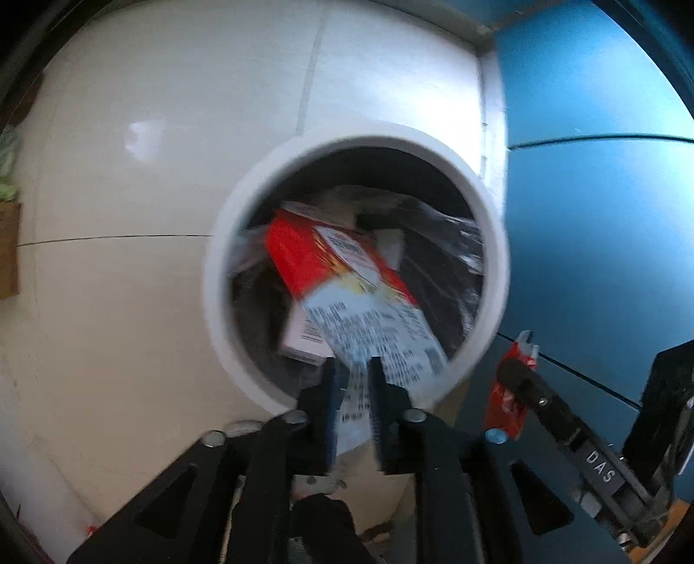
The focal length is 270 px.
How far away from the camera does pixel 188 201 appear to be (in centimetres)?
36.6

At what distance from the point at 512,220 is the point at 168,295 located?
0.627m

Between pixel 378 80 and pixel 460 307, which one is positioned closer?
pixel 460 307

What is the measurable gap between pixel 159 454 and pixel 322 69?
0.934 metres

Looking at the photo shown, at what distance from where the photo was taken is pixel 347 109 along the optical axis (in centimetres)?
40.1

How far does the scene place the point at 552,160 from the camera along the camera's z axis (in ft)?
0.952

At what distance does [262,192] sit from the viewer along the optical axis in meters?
0.183

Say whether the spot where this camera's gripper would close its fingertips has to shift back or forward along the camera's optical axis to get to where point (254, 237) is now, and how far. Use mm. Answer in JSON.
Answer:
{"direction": "forward", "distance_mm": 66}

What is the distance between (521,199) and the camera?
368 mm

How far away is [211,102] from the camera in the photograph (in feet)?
1.075

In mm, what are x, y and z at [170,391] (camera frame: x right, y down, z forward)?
(-364, 201, 427)

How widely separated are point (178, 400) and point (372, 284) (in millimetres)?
483

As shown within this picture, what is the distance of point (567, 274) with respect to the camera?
0.287 m

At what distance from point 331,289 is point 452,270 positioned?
0.465 feet

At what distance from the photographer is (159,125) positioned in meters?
0.308

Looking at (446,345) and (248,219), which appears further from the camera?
(446,345)

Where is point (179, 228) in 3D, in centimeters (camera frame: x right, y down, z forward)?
(-28.3, -11.0, 37.2)

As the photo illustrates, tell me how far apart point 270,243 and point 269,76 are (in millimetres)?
385

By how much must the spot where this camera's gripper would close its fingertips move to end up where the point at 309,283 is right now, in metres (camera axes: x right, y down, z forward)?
(-0.029, -0.043, 0.070)

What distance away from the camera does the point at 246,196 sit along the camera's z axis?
0.178m

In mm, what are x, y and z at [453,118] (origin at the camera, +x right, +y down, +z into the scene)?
(237, -392, 459)

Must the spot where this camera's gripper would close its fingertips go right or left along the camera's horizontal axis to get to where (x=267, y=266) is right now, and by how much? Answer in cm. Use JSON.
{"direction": "left", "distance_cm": 6.8}

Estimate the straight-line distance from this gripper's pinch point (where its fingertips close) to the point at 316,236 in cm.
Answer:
14.3

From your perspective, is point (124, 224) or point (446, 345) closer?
point (446, 345)

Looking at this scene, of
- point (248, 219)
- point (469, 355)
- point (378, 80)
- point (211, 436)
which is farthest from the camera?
point (378, 80)

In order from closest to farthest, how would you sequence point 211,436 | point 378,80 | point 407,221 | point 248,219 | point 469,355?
point 211,436, point 248,219, point 469,355, point 407,221, point 378,80

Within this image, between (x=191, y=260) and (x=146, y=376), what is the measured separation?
26.8 centimetres
